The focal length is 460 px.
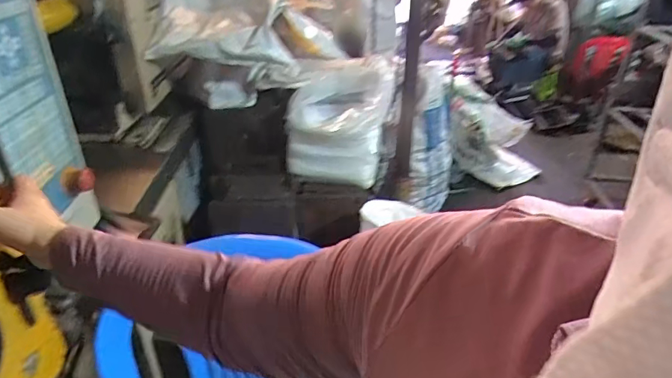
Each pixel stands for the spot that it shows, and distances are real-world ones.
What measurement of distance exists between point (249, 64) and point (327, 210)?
532 millimetres

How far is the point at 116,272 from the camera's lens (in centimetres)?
43.7

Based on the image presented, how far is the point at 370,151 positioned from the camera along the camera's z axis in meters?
1.546

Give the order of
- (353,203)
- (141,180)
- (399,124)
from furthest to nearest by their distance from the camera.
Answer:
(399,124)
(353,203)
(141,180)

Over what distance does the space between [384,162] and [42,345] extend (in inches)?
65.12

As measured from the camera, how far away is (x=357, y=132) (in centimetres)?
151.1

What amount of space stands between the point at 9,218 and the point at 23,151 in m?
0.254

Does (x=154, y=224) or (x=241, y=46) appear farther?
(x=241, y=46)

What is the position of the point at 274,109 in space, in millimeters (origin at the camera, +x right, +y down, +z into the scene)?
(-203, -265, 1520)

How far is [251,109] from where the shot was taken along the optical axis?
1548 mm

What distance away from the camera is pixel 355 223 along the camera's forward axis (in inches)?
60.65

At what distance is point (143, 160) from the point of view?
1304 mm

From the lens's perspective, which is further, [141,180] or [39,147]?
[141,180]

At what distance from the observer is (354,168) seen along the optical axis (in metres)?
1.549

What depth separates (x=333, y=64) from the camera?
1732 mm

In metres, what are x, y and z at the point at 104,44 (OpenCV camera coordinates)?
(-0.606, -0.376, 1.196)

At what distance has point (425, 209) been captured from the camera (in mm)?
2378

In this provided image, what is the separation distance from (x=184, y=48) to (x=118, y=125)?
0.304m

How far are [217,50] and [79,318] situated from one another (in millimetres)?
874

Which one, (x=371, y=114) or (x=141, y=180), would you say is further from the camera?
(x=371, y=114)

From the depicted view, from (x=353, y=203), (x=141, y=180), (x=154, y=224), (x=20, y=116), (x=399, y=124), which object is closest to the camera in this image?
(x=20, y=116)

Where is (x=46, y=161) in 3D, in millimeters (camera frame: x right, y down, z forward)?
(-451, -44, 713)

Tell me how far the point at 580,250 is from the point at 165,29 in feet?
4.493
